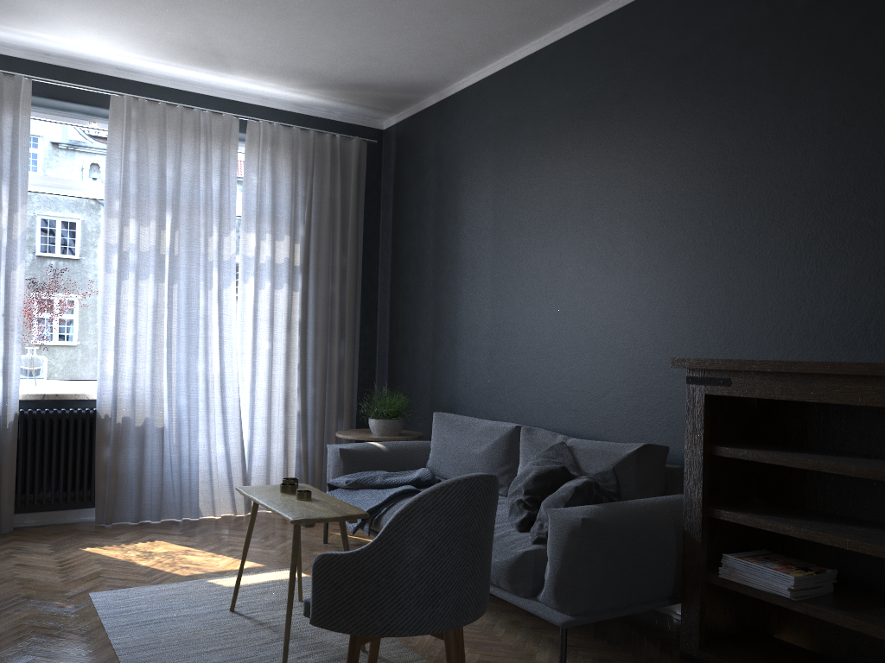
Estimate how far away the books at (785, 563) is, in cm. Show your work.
Edges: (723, 554), (836, 574)
Real size ≈ 41.0 cm
Apparent size = √((836 - 723)² + (574 - 554)²) = 115 px
Focal length ≈ 770 px
Depth = focal length · real size / apparent size = 770 · 41.0 / 115 = 274.5 cm
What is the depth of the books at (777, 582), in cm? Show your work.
Edges: (719, 572), (834, 582)
Real size ≈ 41.3 cm
Apparent size = √((834 - 719)² + (582 - 572)²) = 115 px
Depth = focal length · real size / apparent size = 770 · 41.3 / 115 = 276.5 cm
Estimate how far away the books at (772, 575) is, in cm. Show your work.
Edges: (723, 566), (836, 570)
Real size ≈ 40.2 cm
Apparent size = √((836 - 723)² + (570 - 566)²) = 113 px
Depth = focal length · real size / apparent size = 770 · 40.2 / 113 = 273.9 cm
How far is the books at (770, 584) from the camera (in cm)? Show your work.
Edges: (720, 576), (832, 589)
Real size ≈ 40.2 cm
Apparent size = √((832 - 720)² + (589 - 576)²) = 113 px
Depth = focal length · real size / apparent size = 770 · 40.2 / 113 = 273.9 cm
